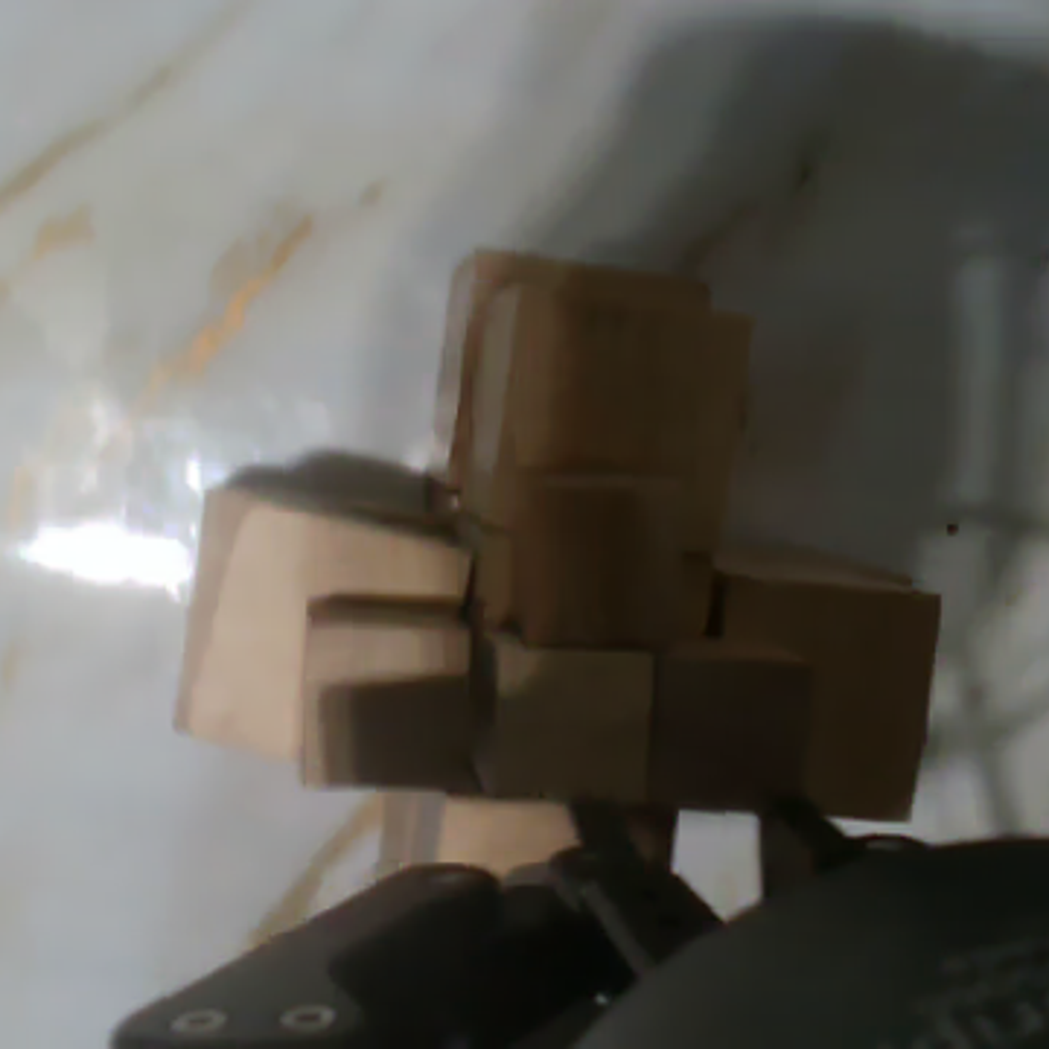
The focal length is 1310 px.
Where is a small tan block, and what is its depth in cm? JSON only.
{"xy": [572, 703], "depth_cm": 24.5}
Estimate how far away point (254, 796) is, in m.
0.377
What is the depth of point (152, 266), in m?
0.359
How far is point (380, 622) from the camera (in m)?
0.250
